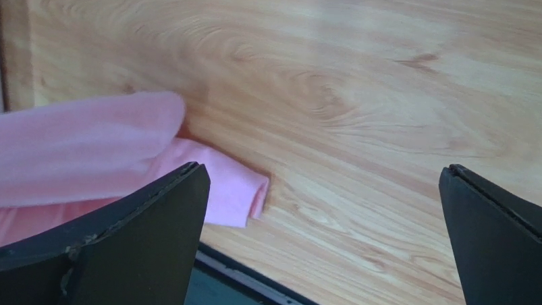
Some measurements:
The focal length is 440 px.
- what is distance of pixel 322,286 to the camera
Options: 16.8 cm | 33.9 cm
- 33.9 cm
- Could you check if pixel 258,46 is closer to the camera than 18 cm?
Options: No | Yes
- No
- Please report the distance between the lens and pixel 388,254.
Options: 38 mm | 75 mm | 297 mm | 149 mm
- 297 mm
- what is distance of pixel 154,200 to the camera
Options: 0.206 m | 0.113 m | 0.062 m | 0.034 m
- 0.113 m
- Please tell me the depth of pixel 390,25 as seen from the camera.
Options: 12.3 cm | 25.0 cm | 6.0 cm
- 25.0 cm
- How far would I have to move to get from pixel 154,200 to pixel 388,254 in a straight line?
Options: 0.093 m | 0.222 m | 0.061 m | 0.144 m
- 0.222 m
